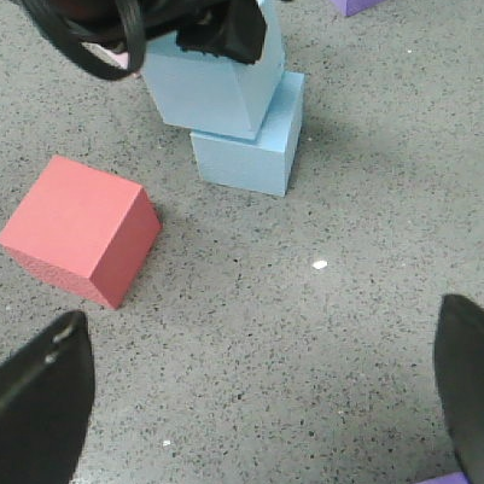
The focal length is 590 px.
- After a left-right mirror of this image, would the red cube seen at (83, 229) sit in the left or right half?
= right
- Which vertical edge of the picture, left or right, is nearest to the red cube seen at (83, 229)?
= left
